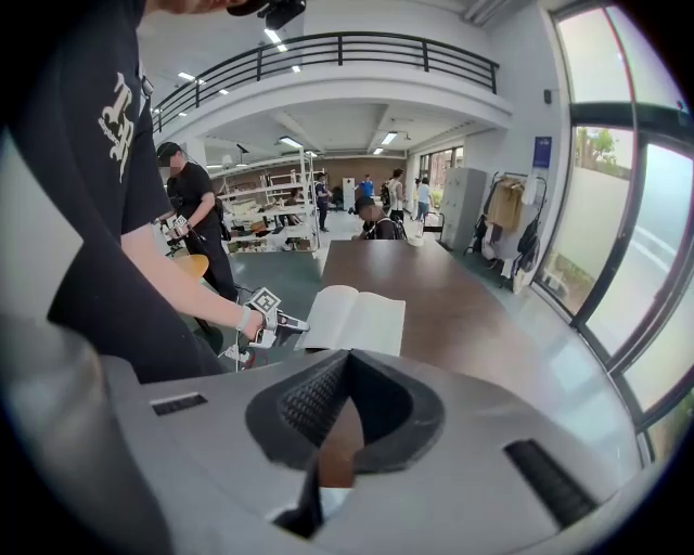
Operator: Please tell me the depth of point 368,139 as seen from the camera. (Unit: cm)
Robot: 450.8
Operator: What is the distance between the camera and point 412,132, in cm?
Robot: 360.8
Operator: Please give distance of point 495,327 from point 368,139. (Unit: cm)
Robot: 604.8
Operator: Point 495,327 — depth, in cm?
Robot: 46.1
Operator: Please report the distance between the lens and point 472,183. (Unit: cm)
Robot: 241.0
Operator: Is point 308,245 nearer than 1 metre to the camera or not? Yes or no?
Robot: No.
